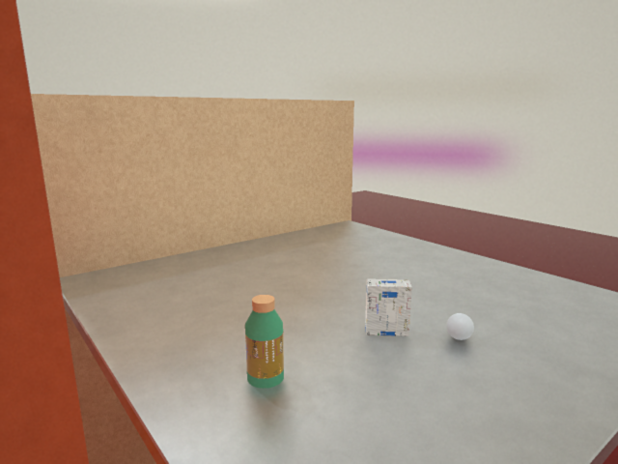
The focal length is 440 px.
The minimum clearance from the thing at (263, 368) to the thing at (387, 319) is 17.2cm.
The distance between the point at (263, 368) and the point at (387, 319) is 24.0cm.
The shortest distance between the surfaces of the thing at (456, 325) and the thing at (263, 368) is 28.0cm.
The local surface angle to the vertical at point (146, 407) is 90 deg.
